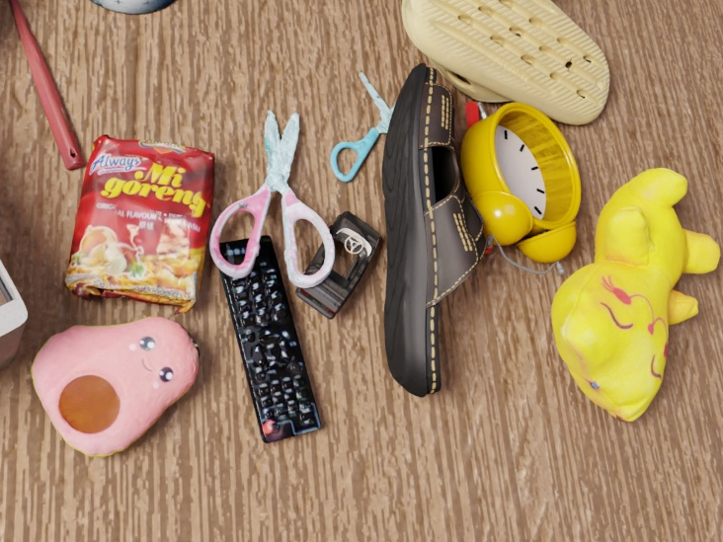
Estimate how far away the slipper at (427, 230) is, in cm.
70.5
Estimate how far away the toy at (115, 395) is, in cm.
61.6
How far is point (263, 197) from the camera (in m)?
0.703
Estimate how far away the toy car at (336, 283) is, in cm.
70.1
